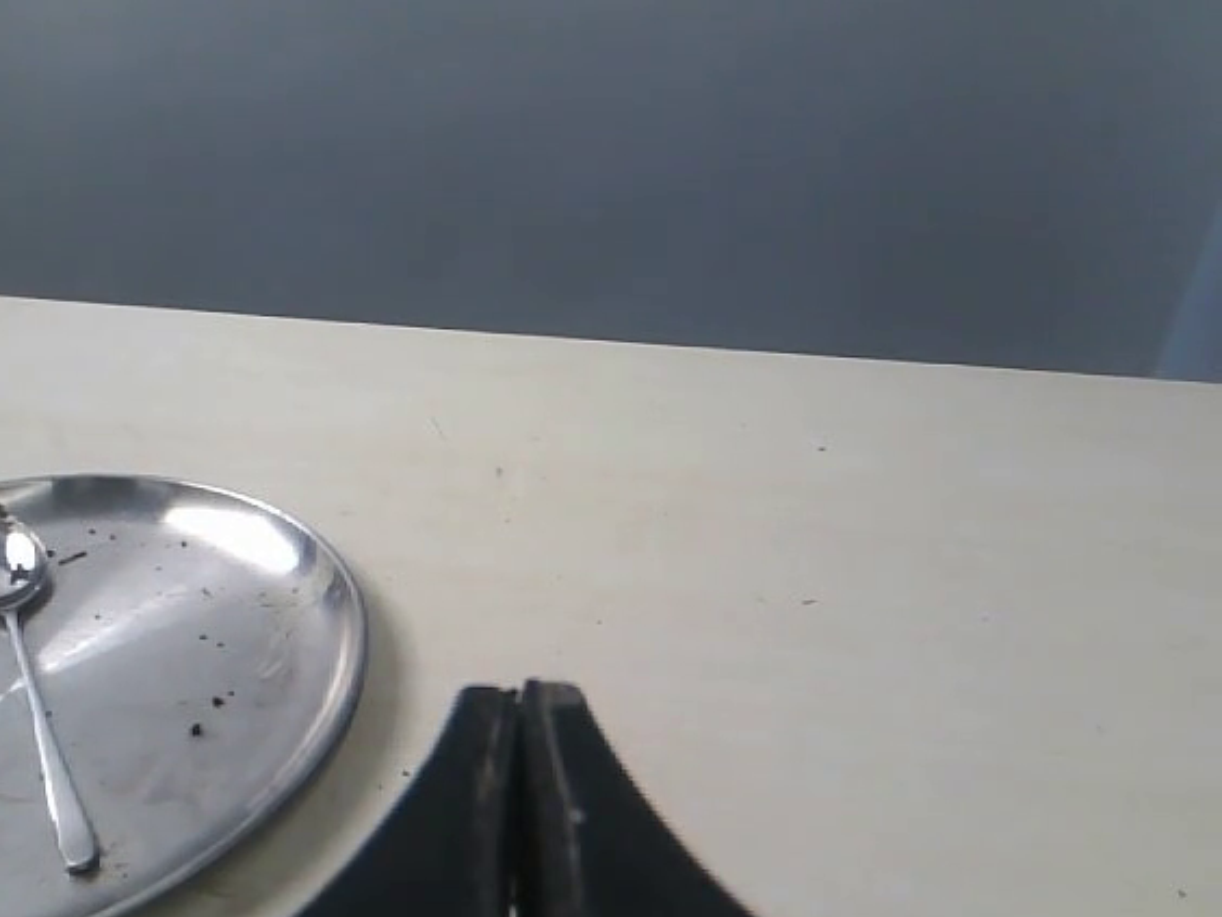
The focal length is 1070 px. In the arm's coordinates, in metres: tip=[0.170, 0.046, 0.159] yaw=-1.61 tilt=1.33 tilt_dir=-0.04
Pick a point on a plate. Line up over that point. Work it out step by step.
Plate: pixel (76, 718)
Where the gripper would land: below the picture
Offset right in the picture: about -0.151 m
Offset up in the picture: about 0.181 m
Picture right, in the arm's axes = (cos(yaw), sin(yaw)) = (cos(-1.61), sin(-1.61)) = (-0.039, -0.999)
Picture up, in the arm's axes = (-sin(yaw), cos(yaw)) = (0.999, -0.039)
Move = offset right * picture right + offset up * picture up = -0.151 * (-0.039, -0.999) + 0.181 * (0.999, -0.039) = (0.187, 0.144) m
Goal = tip + move = (0.170, 0.046) + (0.187, 0.144) = (0.357, 0.190) m
Length of the move = sqrt(0.187^2 + 0.144^2) = 0.236 m
Lined up already (within 0.02 m)? 0.236 >= 0.02, so no
